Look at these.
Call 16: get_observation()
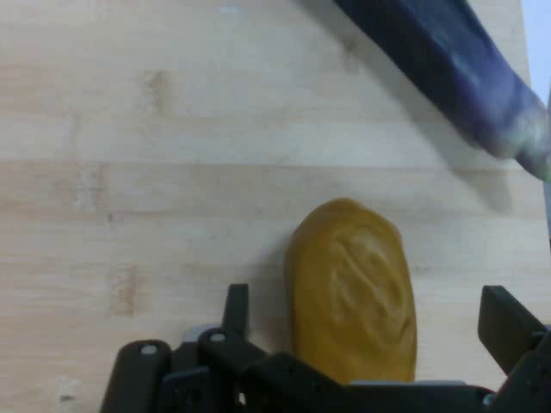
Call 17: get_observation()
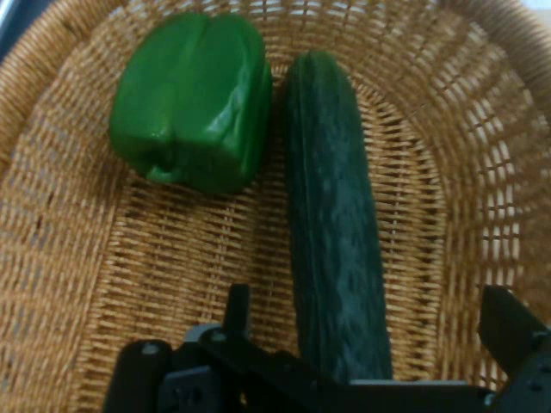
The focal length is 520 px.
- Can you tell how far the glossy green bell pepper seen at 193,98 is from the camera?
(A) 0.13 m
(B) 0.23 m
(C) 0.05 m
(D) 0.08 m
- (B)
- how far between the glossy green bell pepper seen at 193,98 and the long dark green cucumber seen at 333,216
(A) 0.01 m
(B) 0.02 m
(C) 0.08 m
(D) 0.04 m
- (C)
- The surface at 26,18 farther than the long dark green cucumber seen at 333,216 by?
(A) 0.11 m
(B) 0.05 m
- (A)
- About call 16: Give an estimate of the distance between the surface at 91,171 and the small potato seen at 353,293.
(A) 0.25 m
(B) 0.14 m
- (B)
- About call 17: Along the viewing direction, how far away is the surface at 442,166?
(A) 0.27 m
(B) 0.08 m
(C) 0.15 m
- (A)
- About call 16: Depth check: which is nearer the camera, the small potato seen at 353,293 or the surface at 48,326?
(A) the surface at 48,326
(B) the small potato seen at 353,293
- (B)
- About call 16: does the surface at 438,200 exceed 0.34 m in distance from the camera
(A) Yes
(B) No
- (B)
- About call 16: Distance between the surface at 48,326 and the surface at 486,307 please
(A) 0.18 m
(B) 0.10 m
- (A)
